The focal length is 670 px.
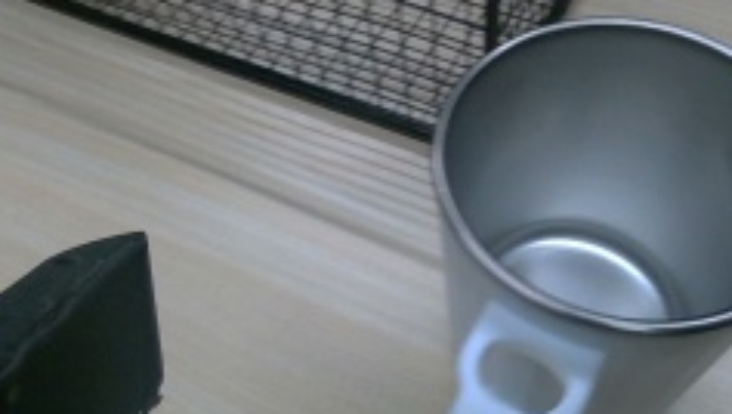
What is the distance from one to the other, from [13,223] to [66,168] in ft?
0.101

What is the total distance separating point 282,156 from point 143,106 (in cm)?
7.4

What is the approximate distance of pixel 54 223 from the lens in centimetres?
28.1

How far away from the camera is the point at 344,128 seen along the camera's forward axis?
0.289 meters

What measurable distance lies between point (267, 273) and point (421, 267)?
58 millimetres

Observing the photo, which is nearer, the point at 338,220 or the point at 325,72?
the point at 338,220

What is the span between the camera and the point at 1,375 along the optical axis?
0.200 ft

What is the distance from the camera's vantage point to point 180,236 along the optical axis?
269 mm

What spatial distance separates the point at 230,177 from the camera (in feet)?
0.926

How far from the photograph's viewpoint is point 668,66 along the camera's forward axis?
0.543 ft

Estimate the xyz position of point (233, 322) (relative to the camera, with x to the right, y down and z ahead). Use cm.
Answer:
(-4.7, 4.2, 24.6)

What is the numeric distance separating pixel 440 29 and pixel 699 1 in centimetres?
12.4

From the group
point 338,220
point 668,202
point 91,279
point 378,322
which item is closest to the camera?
point 91,279

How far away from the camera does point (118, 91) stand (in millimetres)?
319

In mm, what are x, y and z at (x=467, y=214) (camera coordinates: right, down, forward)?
(29, 2, 190)

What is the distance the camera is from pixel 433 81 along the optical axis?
0.958 feet

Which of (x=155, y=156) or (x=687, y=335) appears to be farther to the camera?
(x=155, y=156)

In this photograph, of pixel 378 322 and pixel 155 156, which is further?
pixel 155 156

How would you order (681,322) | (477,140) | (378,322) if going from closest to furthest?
(681,322)
(477,140)
(378,322)

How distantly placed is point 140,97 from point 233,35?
5.2 centimetres

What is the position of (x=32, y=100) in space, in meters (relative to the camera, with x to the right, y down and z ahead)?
(-0.154, -0.049, 0.322)

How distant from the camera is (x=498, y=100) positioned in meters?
0.173

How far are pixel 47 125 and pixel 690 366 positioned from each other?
0.283 metres
